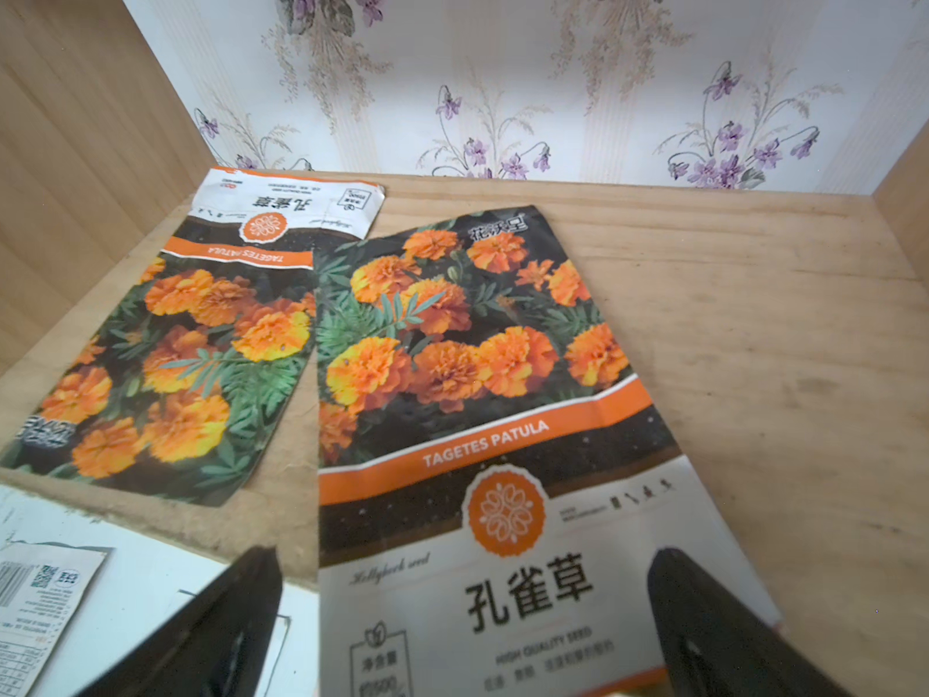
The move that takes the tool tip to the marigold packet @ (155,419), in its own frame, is 112 millimetres left, 1 millimetre up and 54 millimetres forward.
